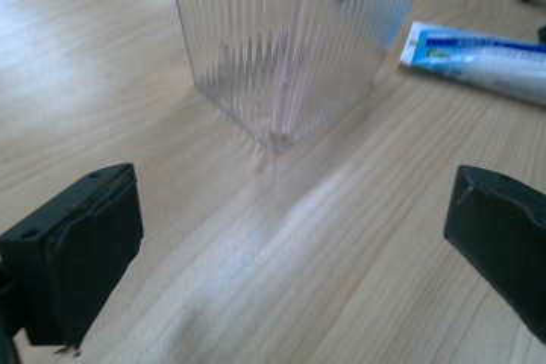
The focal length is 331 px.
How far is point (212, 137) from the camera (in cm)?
19.3
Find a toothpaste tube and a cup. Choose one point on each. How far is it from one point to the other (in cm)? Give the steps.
Toothpaste tube: pixel (498, 64), depth ~ 21.8 cm
Cup: pixel (285, 61), depth ~ 13.3 cm
Difference across the image ~ 14.8 cm
Depth difference = 21.8 - 13.3 = 8.5 cm
Distance = sqrt(difference across the image**2 + depth difference**2) = sqrt(14.8**2 + 8.5**2) = 17.1 cm
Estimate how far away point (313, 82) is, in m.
0.157
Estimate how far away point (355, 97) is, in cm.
21.4
